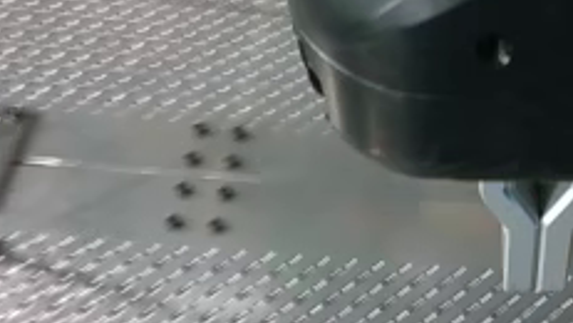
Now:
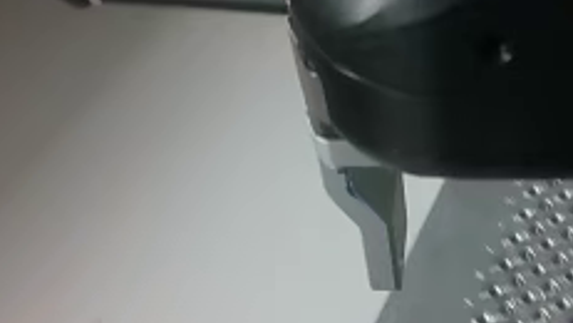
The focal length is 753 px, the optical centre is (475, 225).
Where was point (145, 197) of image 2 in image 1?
out of view
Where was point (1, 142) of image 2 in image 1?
out of view
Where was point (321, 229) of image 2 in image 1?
out of view
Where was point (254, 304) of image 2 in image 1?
out of view
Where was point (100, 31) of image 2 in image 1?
out of view
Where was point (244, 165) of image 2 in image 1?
out of view
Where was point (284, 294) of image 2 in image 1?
out of view
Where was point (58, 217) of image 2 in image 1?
out of view
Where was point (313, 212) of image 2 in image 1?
out of view
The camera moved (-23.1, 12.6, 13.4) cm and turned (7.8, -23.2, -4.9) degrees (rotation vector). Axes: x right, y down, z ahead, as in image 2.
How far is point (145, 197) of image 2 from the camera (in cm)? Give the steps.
In image 1: out of view, so can't triangulate
Estimated depth ≈ 159.4 cm
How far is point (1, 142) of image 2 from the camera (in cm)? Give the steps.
In image 1: out of view, so can't triangulate
Estimated depth ≈ 182.2 cm
